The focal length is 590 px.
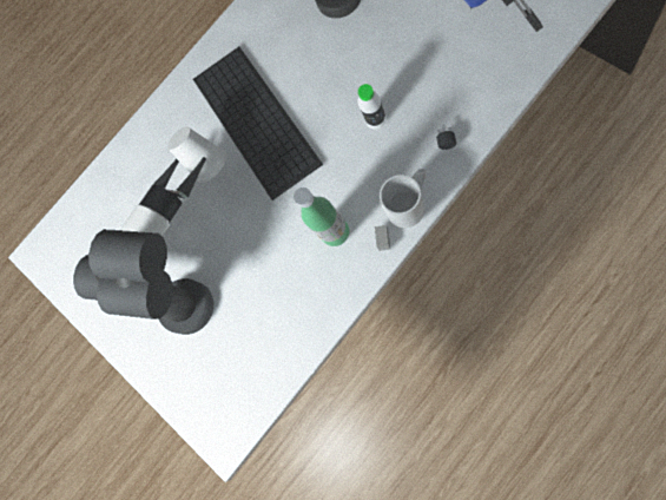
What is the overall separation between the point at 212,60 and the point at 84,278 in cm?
58.3

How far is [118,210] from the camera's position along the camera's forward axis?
1.312 meters

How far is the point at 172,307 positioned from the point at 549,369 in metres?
1.315

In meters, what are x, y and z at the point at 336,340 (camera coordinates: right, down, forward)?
(0.008, 0.173, 1.130)

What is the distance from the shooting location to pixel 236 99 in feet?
4.226

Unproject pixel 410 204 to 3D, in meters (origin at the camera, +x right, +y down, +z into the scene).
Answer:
(0.155, -0.090, 1.153)

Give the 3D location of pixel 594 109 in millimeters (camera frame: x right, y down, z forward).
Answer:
(946, -509, 2054)

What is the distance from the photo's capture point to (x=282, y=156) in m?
1.233

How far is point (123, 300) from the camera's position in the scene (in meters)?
0.994

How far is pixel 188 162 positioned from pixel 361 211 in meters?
0.352

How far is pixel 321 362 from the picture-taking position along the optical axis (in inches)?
44.45

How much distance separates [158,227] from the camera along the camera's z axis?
3.651 ft

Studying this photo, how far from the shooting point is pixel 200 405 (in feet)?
3.822

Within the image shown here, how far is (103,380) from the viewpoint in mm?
2264

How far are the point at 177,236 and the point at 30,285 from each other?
58.27 inches

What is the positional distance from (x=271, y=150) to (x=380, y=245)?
1.051ft

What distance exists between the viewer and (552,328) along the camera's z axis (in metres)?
1.922
